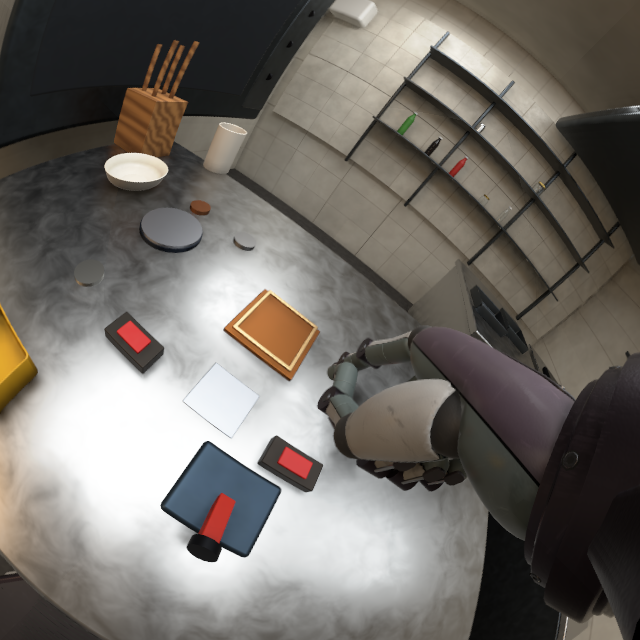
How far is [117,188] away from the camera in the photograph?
1.674ft

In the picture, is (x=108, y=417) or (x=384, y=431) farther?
(x=108, y=417)

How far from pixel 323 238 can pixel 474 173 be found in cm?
168.8

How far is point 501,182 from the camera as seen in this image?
194.6 centimetres

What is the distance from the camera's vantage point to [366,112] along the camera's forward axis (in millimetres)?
2036

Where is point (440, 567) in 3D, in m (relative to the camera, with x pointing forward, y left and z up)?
(0.361, -0.245, -0.504)

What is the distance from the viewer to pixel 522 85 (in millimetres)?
1363

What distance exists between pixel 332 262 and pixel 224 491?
2.204 ft

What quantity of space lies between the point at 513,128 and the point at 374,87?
4.357ft

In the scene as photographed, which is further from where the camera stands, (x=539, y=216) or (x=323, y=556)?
(x=539, y=216)

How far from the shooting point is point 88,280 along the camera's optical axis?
1.149 feet

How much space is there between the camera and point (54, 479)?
181 mm

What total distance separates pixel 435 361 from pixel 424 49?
9.633 feet

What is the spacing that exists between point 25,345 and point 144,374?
20.9 centimetres

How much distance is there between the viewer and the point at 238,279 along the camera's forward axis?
56.2cm

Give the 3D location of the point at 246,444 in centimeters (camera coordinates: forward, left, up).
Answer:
(36.7, 10.8, -18.3)

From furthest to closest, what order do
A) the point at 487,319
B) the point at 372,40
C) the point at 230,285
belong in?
1. the point at 372,40
2. the point at 487,319
3. the point at 230,285

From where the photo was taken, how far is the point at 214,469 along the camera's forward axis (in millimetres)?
304

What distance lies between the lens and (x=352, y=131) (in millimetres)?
2187

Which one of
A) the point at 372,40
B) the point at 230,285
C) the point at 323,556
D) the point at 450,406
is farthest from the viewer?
the point at 372,40

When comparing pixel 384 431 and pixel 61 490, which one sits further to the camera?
pixel 61 490

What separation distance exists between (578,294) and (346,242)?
278.3 centimetres

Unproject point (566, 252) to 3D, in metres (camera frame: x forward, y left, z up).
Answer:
(1.974, -2.536, 0.694)
